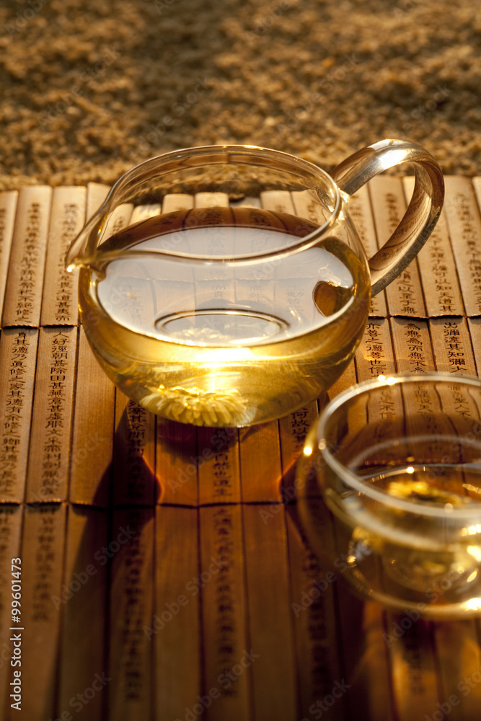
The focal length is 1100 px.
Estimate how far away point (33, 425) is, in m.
0.384
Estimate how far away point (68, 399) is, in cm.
39.3
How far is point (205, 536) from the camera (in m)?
0.352
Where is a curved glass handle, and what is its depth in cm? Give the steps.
Location: (415, 210)
Endpoints: (390, 140), (403, 270)
Apparent size = sqrt((403 - 390)^2 + (270 - 140)^2) = 131 px
True size ≈ 4.7 cm
Distance = focal length * true size / apparent size = 1100 * 4.7 / 131 = 39.5 cm
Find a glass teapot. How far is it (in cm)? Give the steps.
Location: (239, 275)
Endpoints: (89, 342), (441, 186)
Apparent size = sqrt((441 - 89)^2 + (342 - 186)^2) = 385 px
True size ≈ 13.2 cm
Distance = focal length * true size / apparent size = 1100 * 13.2 / 385 = 37.7 cm
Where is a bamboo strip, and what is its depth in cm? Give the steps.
Location: (91, 430)
Endpoints: (83, 329), (91, 502)
Apparent size = sqrt((91 - 83)^2 + (502 - 329)^2) = 173 px
True size ≈ 6.0 cm
Distance = focal length * true size / apparent size = 1100 * 6.0 / 173 = 38.2 cm
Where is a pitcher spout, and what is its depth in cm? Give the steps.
Location: (85, 244)
Endpoints: (71, 272), (103, 205)
Apparent size = sqrt((103 - 71)^2 + (272 - 205)^2) = 74 px
True size ≈ 2.5 cm
Distance = focal length * true size / apparent size = 1100 * 2.5 / 74 = 37.2 cm
